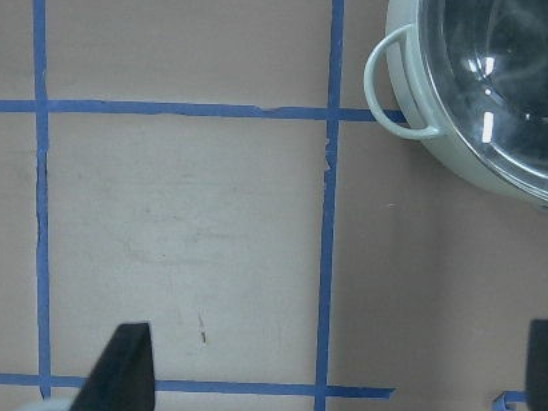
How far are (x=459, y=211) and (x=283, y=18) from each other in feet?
0.696

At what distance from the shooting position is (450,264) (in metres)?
0.505

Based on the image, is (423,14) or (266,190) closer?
(423,14)

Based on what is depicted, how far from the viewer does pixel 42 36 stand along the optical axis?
49.8 centimetres

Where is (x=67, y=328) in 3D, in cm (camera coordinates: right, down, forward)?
(-17.1, 10.2, 51.9)

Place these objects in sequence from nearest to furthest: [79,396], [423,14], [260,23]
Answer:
[79,396], [423,14], [260,23]

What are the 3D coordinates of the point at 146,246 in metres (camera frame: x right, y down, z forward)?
(-0.105, 0.033, 0.511)

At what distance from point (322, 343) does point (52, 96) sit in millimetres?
298

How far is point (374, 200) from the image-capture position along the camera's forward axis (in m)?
0.503

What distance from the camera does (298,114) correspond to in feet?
1.628

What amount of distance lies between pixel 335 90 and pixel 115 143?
0.184m

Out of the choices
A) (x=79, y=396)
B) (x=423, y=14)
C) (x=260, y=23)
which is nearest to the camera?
(x=79, y=396)

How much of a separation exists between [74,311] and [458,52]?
36.2 cm

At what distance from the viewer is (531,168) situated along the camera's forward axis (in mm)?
379

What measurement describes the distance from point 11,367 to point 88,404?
464 mm

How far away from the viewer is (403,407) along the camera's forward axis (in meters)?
0.515

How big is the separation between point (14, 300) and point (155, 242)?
0.128 meters

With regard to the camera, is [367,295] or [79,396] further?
[367,295]

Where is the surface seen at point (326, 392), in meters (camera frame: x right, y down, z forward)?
(0.043, 0.156, 0.516)

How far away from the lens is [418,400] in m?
0.515

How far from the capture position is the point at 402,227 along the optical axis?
50.4 cm

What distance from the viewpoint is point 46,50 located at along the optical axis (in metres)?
0.499
